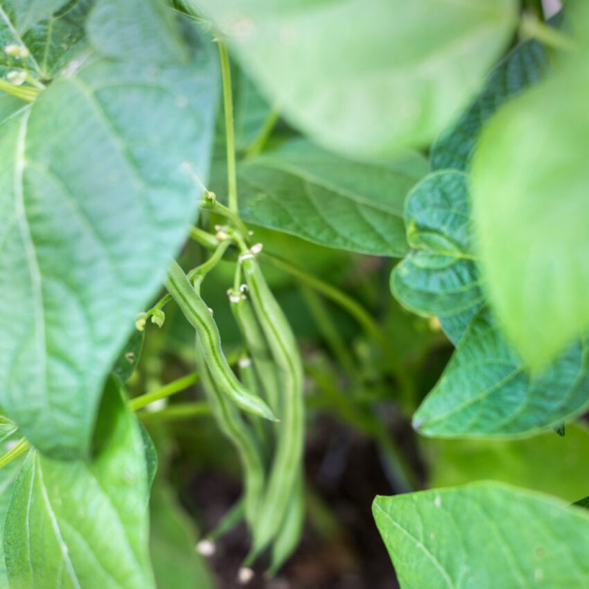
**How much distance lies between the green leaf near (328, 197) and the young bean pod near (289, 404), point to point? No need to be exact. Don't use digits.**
eighty-two millimetres

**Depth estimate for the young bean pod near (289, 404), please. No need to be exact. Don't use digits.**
three hundred sixty-five millimetres

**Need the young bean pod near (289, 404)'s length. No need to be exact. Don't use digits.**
one hundred twelve millimetres

